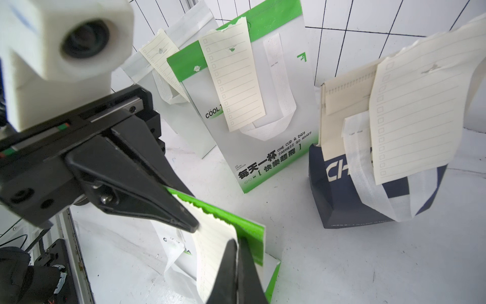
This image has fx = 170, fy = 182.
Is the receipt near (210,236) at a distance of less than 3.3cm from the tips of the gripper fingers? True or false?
true
